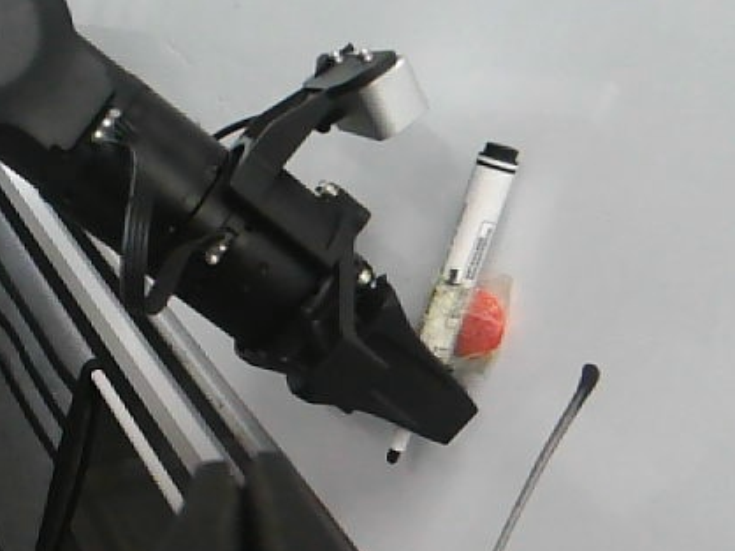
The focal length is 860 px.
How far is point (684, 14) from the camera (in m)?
0.277
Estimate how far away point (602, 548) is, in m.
0.314
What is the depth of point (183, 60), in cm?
52.8
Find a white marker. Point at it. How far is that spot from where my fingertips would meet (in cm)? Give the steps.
Where the fingertips would meet: pixel (256, 521), depth ~ 11.7 cm
White marker: pixel (496, 166), depth ~ 33.7 cm
Ahead = object depth - fingertip depth = 33.7 - 11.7 = 22.0 cm
Right of the fingertips ~ 9.5 cm
Down from the fingertips ~ -7.9 cm
Straight-line distance = sqrt(ahead**2 + right**2 + down**2) = sqrt(22.0**2 + 9.5**2 + (-7.9)**2) = 25.2 cm
